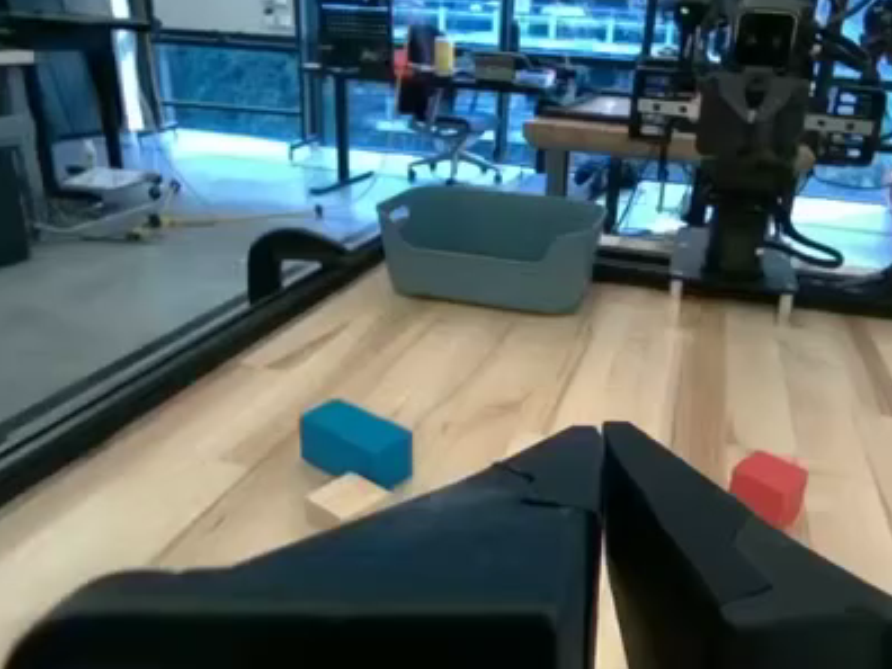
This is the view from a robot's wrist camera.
> Is the gripper going to be short of the blue block located at (352, 442) even after moving 0.38 metres in the direction it points?
No
> The pale wood block located at (348, 498) — how much sideways and how much up or down to line up? [m] Tell me briefly.
I'd say 0.10 metres to the left and 0.15 metres down.
> If the hand keeps moving straight where it points, how far until the fingertips are level with the pale wood block located at (348, 498)? [m] Tell me briefly.
0.22 metres or so.
> How far does the blue block located at (352, 442) sit to either side of the jaws? [m] Tell me briefly.
From here, 0.10 metres to the left.
